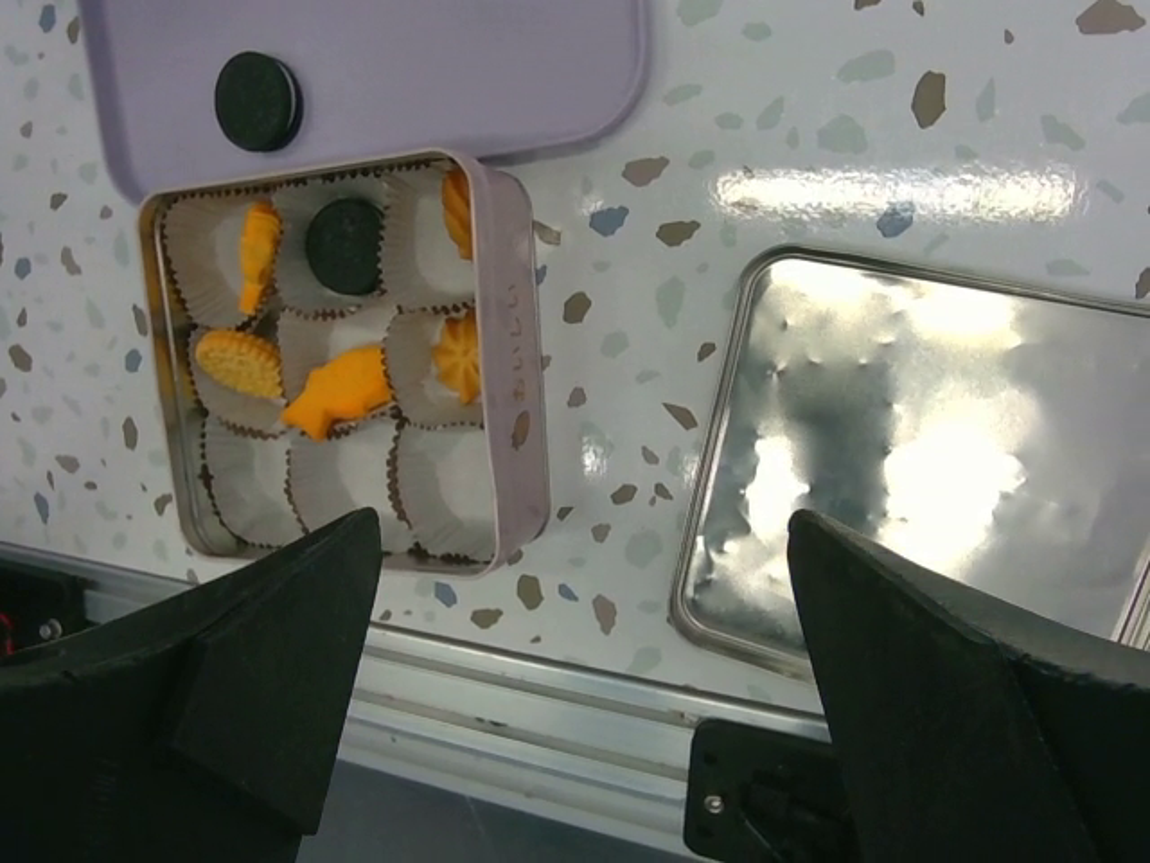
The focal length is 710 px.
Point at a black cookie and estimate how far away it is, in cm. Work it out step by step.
Position in the image: (257, 90)
Edges: (259, 54), (259, 151)
Size in the image = 151 - 54 = 97 px
Actual size ≈ 4.6 cm
Depth = focal length * actual size / size in the image = 710 * 4.6 / 97 = 33.7 cm
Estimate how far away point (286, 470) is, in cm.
35.2
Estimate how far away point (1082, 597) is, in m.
0.28
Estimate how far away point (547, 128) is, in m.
0.32
